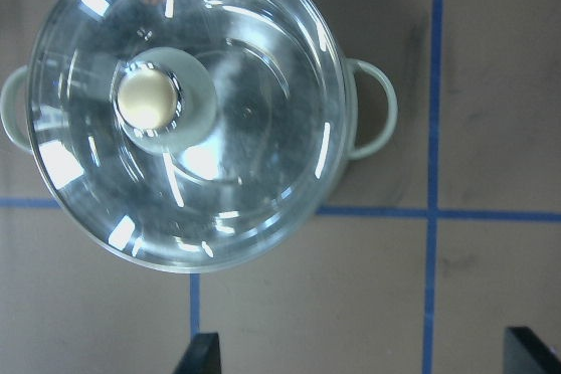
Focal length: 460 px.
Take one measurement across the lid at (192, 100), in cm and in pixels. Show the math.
Actual size ≈ 24.5 cm
Edge pixels: (31, 121), (343, 82)
Size in the image = √((343 − 31)² + (121 − 82)²) = 314 px
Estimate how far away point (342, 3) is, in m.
0.46
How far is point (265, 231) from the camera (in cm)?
35.6
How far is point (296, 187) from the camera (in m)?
0.37
